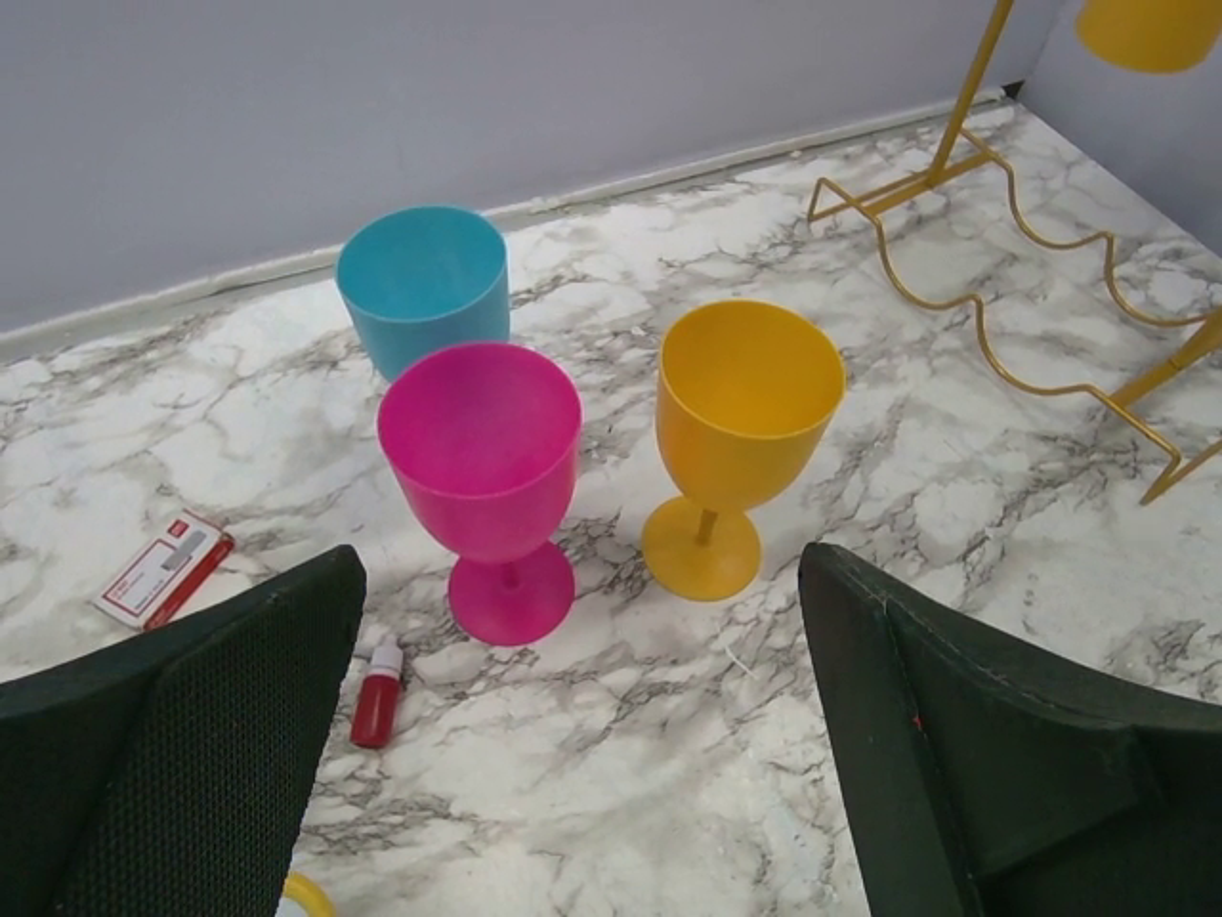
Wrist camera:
the red-white card width estimate (meters)	0.04
